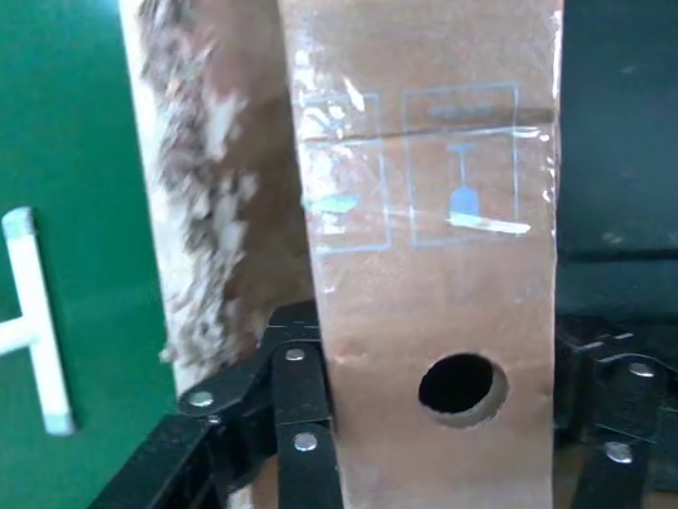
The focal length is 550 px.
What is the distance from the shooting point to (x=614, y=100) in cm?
35.2

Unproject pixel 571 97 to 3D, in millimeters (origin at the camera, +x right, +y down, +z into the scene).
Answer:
(154, -104, 358)

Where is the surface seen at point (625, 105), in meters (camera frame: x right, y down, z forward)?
(0.188, -0.098, 0.351)

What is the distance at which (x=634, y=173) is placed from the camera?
359 millimetres

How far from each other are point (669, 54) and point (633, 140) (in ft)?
0.182

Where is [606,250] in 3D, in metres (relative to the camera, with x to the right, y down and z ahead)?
(0.188, -0.003, 0.373)

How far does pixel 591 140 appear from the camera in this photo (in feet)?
1.182

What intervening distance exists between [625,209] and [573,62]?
0.104 meters

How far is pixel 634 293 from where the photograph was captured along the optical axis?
37.2 cm

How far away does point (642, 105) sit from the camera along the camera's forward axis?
348 mm

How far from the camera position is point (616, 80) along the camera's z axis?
34.8 cm

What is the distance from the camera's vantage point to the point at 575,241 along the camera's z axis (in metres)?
0.377

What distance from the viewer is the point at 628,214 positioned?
0.365m

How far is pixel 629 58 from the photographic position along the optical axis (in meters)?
0.344
